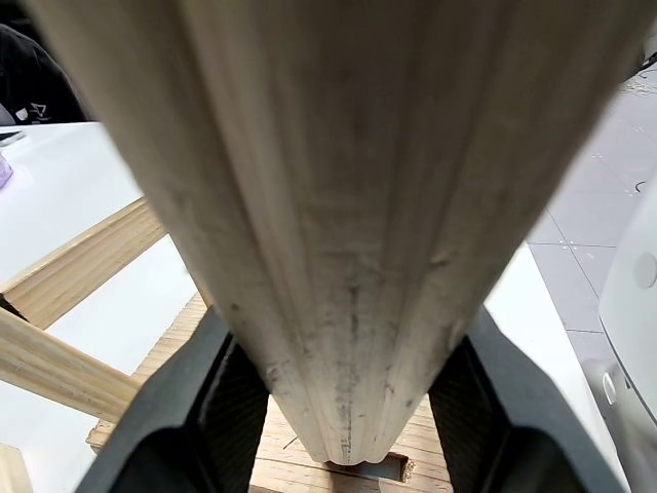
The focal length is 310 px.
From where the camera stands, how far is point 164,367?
0.061 metres

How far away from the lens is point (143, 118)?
0.107 feet

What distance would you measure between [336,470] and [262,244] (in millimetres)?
172

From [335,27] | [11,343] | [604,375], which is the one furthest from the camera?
[604,375]

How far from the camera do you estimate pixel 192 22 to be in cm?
2.8

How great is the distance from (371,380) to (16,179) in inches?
30.57

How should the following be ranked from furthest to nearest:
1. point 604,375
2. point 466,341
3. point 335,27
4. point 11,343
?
point 604,375 > point 11,343 > point 466,341 > point 335,27

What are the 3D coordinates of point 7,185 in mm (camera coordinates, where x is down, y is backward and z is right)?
(-142, -533, -576)

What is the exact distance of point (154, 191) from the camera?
0.126 ft

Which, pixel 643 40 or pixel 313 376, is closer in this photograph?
pixel 643 40

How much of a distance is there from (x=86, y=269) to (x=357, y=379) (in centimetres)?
16.3

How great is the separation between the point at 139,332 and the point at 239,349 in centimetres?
28.8

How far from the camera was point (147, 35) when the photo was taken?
0.092 ft

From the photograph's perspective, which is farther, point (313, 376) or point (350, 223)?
point (313, 376)

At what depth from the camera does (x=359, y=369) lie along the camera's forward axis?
0.210 feet

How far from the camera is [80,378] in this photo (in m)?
0.145

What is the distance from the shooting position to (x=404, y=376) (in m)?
0.068

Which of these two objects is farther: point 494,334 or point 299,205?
point 494,334

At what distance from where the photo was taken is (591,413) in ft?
0.702

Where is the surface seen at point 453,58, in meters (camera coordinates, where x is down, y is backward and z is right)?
(-0.019, -0.028, 0.010)

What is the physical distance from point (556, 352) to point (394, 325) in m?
0.261

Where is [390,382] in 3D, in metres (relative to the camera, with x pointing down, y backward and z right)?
(0.025, -0.068, 0.011)
